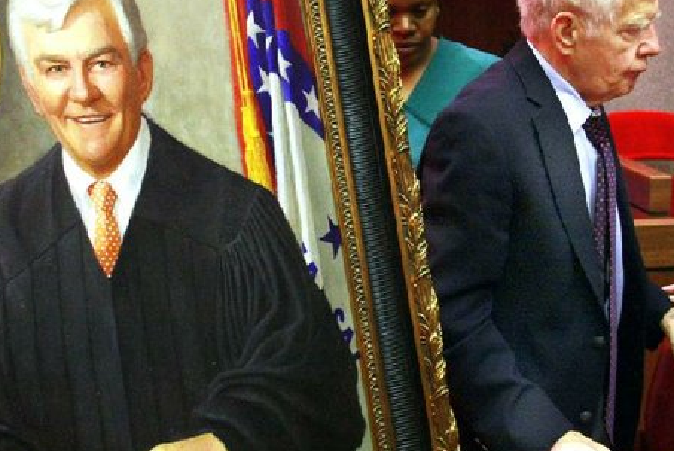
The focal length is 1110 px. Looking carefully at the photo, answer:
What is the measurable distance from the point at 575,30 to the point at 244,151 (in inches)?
32.2

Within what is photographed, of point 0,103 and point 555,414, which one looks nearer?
point 0,103

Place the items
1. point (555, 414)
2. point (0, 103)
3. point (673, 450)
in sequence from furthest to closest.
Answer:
point (673, 450)
point (555, 414)
point (0, 103)

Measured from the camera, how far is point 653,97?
20.5 ft

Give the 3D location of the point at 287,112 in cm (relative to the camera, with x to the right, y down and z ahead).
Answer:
(-5, -10, 104)

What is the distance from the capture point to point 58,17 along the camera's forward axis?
89 cm

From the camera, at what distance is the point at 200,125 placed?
38.4 inches

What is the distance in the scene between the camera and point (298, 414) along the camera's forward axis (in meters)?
1.02

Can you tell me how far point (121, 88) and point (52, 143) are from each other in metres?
0.08

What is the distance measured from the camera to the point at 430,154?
1.58 metres

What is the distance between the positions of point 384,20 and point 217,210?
0.26m

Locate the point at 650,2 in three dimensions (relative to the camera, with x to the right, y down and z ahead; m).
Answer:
(0.47, -0.34, 1.66)

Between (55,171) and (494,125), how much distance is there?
0.78 m

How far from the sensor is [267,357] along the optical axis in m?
1.00

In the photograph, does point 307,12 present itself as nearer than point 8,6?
No

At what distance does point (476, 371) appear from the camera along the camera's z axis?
4.52ft

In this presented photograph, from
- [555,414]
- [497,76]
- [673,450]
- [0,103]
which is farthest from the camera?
[673,450]

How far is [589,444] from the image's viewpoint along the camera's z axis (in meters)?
1.25

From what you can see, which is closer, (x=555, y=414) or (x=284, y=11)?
(x=284, y=11)

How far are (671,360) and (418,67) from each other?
0.80m

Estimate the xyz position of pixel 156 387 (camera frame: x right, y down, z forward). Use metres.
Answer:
(-0.15, 0.13, 0.92)

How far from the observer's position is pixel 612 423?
5.72ft

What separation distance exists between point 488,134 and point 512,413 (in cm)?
40
